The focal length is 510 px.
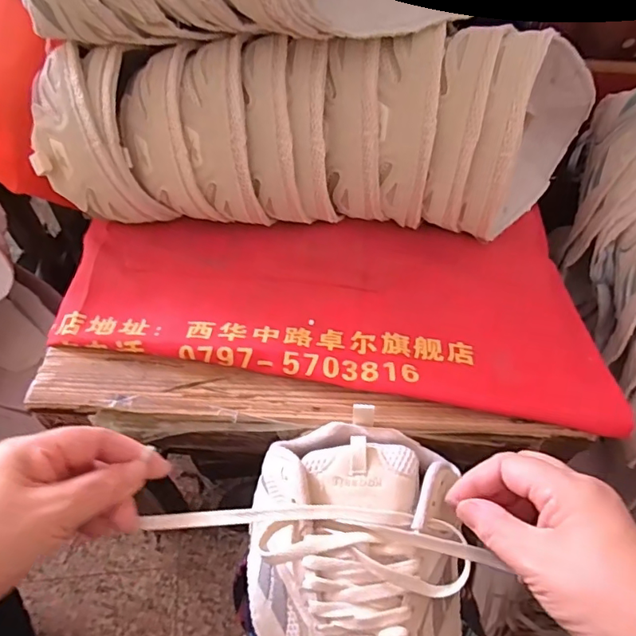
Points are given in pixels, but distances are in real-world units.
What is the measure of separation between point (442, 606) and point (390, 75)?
1.221 feet

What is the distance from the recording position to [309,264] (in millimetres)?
460

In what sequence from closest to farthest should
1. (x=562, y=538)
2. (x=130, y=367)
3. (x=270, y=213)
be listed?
(x=562, y=538)
(x=130, y=367)
(x=270, y=213)

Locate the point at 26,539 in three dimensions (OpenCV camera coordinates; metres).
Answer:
(-0.143, 0.109, 0.251)

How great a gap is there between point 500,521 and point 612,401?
0.539 feet

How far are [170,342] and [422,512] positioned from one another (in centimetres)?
22.4

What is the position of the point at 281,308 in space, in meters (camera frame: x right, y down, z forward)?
(-0.031, -0.008, 0.433)

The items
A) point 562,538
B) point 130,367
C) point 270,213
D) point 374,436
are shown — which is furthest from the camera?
point 270,213

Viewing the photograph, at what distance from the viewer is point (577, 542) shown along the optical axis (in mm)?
252

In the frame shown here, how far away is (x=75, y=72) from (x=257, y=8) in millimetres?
167

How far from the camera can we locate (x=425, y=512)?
0.321m

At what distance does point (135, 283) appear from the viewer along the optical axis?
0.444 metres

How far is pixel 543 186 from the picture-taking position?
523 millimetres

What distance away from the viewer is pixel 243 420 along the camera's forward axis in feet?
1.262

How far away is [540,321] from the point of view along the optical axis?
434 mm

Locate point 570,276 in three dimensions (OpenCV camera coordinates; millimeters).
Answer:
(274, -45, 556)

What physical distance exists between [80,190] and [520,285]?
38.8cm

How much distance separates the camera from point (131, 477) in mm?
310

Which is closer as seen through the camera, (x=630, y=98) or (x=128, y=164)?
(x=128, y=164)

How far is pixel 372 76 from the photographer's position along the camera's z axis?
1.233 feet

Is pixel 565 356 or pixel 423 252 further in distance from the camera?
pixel 423 252

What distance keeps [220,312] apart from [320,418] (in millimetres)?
123

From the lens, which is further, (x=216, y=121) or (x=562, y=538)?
(x=216, y=121)
